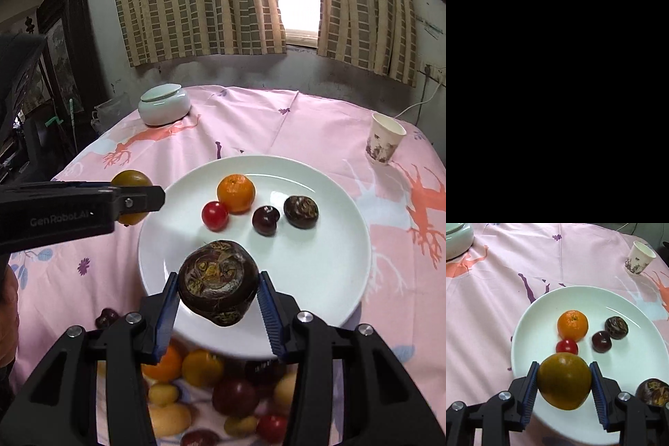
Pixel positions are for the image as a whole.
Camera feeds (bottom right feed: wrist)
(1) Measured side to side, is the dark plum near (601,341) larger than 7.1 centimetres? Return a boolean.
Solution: False
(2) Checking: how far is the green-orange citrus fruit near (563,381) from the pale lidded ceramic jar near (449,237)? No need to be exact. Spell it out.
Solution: Thirty-nine centimetres.
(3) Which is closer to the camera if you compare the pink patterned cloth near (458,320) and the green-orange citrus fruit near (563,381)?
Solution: The green-orange citrus fruit.
